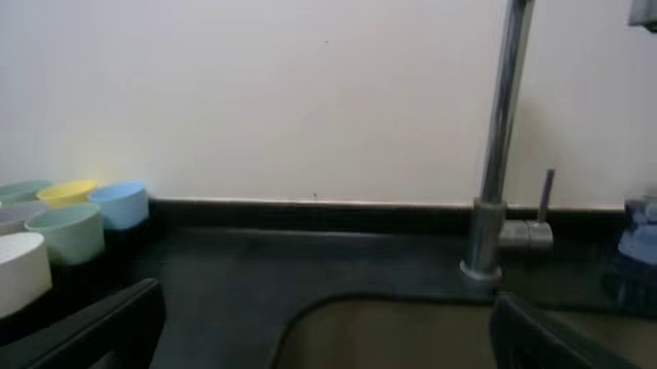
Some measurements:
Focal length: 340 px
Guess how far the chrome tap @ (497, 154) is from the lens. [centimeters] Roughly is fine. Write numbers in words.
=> Thirty-seven centimetres.
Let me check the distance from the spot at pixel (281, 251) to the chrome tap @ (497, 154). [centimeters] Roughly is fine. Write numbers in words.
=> Thirty centimetres.
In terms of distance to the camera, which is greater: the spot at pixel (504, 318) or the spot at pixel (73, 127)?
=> The spot at pixel (73, 127).
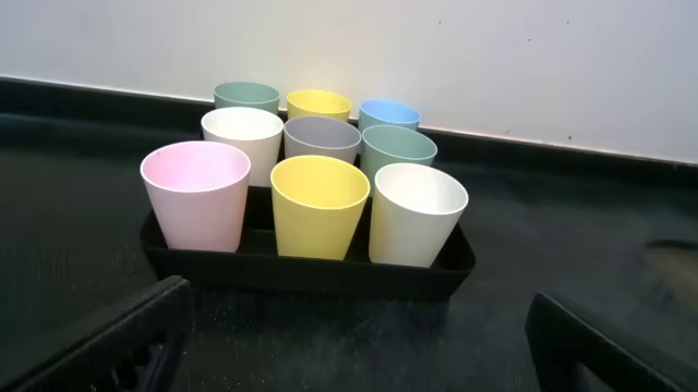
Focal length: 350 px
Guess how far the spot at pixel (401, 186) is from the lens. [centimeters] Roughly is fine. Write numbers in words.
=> Thirty-one centimetres.
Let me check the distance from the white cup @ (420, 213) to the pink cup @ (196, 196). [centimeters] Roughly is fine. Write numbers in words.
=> Fifteen centimetres.
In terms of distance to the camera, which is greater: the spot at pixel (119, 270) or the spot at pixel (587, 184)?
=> The spot at pixel (587, 184).
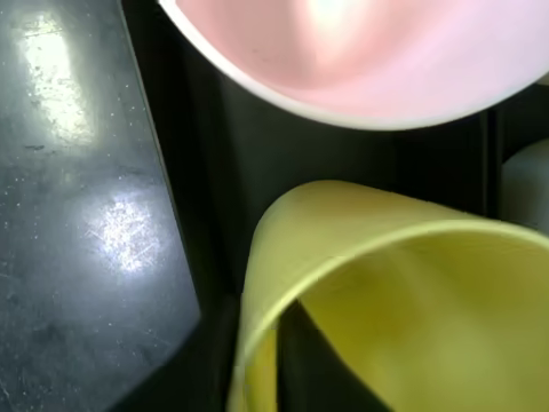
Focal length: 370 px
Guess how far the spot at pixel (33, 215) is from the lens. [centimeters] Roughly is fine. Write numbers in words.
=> Thirteen centimetres.
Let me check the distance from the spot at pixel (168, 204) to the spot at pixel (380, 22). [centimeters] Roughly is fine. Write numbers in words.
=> Ten centimetres.
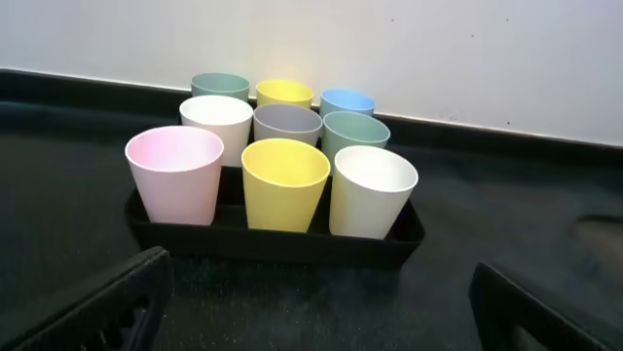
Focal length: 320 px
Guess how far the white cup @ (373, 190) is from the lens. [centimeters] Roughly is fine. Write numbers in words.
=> Twenty-five centimetres.
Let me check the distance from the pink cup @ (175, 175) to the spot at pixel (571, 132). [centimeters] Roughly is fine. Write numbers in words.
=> Sixty-five centimetres.
